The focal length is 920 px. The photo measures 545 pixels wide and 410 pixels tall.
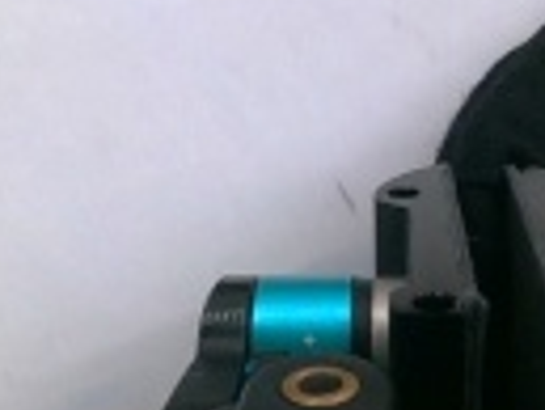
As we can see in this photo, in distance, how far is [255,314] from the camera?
0.086 metres

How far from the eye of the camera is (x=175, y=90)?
6.45 inches

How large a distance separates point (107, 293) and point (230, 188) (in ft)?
0.088

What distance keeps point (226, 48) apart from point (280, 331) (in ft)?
0.309

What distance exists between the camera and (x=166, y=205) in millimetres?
151

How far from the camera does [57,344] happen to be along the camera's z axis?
13.6cm

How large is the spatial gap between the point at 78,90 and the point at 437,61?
0.065 m

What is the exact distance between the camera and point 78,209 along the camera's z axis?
149 millimetres

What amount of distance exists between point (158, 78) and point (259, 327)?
3.46 inches

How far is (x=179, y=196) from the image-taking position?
15.2cm

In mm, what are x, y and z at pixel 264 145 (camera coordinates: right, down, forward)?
(-1, -10, 159)

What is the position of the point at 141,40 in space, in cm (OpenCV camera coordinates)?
(-2.3, -2.9, 17.0)

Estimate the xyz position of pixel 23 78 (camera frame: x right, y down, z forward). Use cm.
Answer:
(-4.1, -2.1, 16.2)

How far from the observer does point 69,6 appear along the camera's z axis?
0.564 feet

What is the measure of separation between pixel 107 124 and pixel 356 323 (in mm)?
85

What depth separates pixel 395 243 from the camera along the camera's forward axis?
10.2 centimetres

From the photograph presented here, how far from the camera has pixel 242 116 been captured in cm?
16.2

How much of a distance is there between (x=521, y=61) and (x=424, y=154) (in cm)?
2.9
